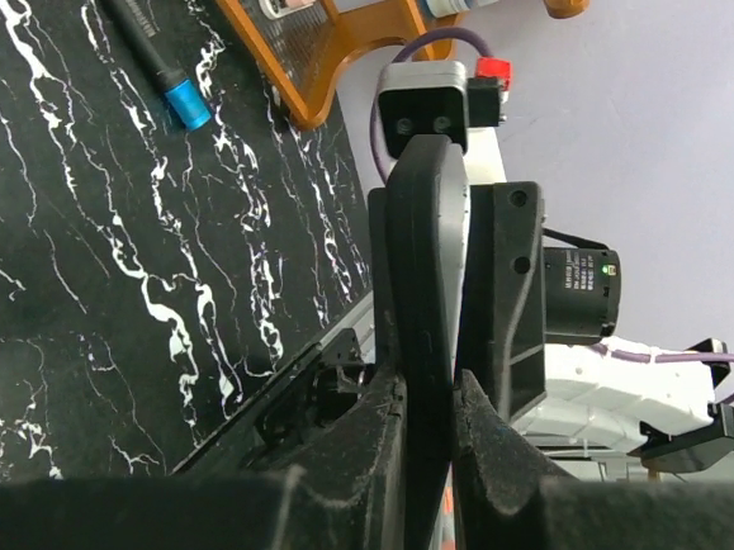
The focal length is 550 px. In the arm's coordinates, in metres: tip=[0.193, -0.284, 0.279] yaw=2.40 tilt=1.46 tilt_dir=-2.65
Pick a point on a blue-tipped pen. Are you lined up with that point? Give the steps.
Blue-tipped pen: pixel (157, 65)
Spot straight below the gripper: left of the image
Offset right in the image ≈ 0.092 m
Offset up in the image ≈ 0.266 m
Image right, in the arm's axes = (cos(yaw), sin(yaw)) = (cos(2.40), sin(2.40)) = (-0.737, 0.675)
Image up, in the arm's axes = (-sin(yaw), cos(yaw)) = (-0.675, -0.737)
Move = offset right * image right + offset up * image up = 0.092 * (-0.737, 0.675) + 0.266 * (-0.675, -0.737) = (-0.247, -0.134) m
Target = tip + move = (0.193, -0.284) + (-0.247, -0.134) = (-0.054, -0.418) m
Distance to move = sqrt((-0.247)^2 + (-0.134)^2) = 0.281 m
Lined up (within 0.02 m)? 0.281 >= 0.02, so no
